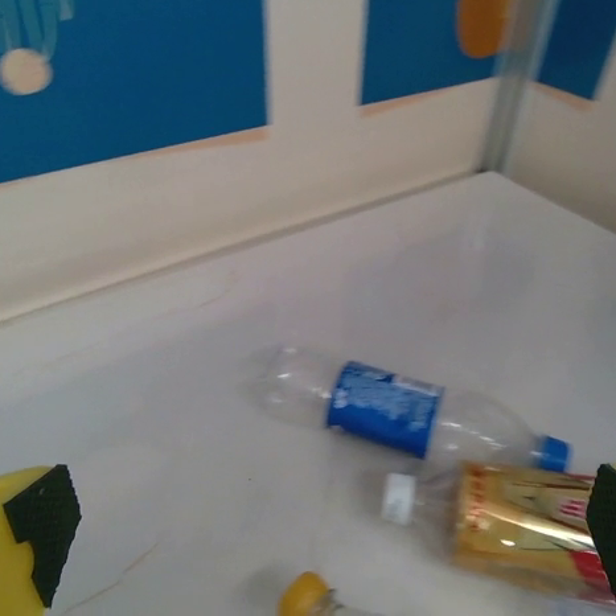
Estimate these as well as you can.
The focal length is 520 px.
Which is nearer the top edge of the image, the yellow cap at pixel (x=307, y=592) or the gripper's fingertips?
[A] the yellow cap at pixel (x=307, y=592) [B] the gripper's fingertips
B
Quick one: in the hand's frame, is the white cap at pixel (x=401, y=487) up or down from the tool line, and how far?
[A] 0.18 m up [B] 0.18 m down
B
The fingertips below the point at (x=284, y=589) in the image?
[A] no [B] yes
A
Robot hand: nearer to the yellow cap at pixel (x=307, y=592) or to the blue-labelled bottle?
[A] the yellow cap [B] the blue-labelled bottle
A
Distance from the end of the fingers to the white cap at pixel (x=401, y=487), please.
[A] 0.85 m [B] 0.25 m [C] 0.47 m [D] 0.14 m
B
